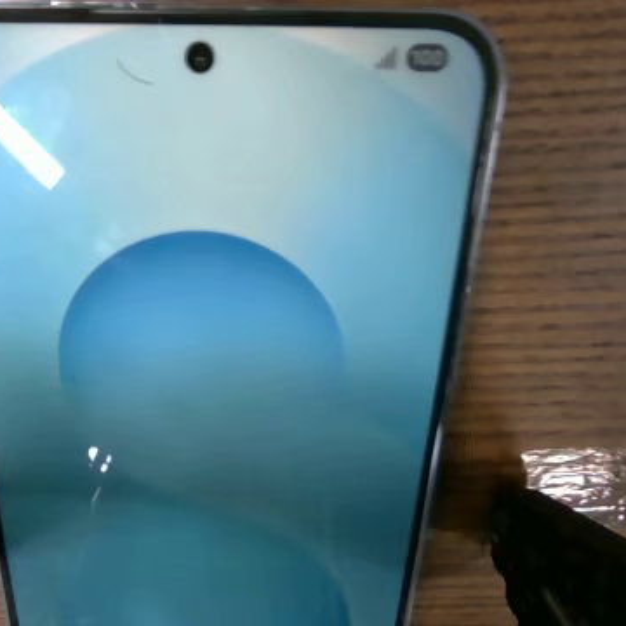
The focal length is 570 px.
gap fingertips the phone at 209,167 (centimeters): 5.7
